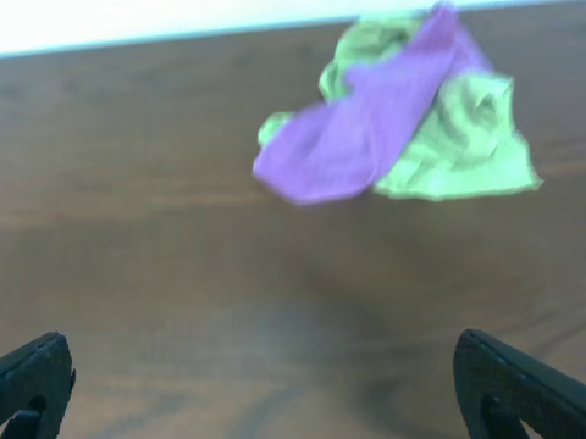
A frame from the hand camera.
<question>Guess how far the point at x=493, y=32 is from the lens. Tell me briefly.</question>
<answer>Approximately 584 mm.</answer>
<question>What's the range from the camera to the point at x=344, y=134? Tell me briefly.</question>
<answer>Close to 386 mm.</answer>
<question>i need the depth for the point at x=161, y=120
Answer in a sentence.</question>
<answer>I'd estimate 473 mm.</answer>
<question>Say which is nearer to the lens: the point at x=434, y=238 or the point at x=468, y=392. Answer in a sentence.</question>
<answer>The point at x=468, y=392 is closest.</answer>
<question>Please report the distance between the lens and the point at x=170, y=222. Answer in a sentence.</question>
<answer>I'd say 383 mm.</answer>
<question>Looking at this photo, what's the depth of the point at x=1, y=232? Tell me briefly.</question>
<answer>Depth: 373 mm.</answer>
<question>how far between the point at x=434, y=238 and the point at x=170, y=222
Tell me briefly.</question>
<answer>250 mm or so.</answer>
<question>How long would a straight line from the point at x=468, y=392 to the point at x=161, y=120 be? Tell me briefly.</question>
<answer>~458 mm</answer>
